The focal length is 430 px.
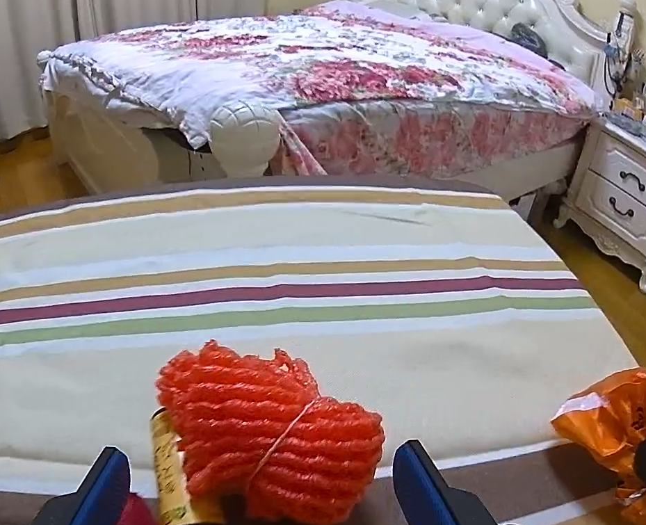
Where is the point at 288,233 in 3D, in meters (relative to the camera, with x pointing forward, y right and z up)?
(0.295, -0.023, 0.020)

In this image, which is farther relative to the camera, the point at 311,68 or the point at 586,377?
the point at 311,68

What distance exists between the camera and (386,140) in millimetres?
758

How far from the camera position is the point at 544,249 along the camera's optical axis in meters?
0.320

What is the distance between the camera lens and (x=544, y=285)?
10.98 inches

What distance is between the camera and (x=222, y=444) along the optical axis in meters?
0.119

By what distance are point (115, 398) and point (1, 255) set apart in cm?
18.3

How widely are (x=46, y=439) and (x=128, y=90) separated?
75.1cm

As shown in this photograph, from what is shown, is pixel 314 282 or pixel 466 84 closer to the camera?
pixel 314 282

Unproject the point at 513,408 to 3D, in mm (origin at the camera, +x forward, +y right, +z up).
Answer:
(192, 99, -68)

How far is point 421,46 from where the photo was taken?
55.56 inches

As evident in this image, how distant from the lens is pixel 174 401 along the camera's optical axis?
0.425 feet

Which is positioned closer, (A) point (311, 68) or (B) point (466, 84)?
(A) point (311, 68)

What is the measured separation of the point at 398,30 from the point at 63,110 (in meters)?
1.565

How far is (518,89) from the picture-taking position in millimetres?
1074

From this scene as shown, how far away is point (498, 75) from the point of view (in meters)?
1.135

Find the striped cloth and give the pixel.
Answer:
(186, 322)

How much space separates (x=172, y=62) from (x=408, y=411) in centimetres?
81.9
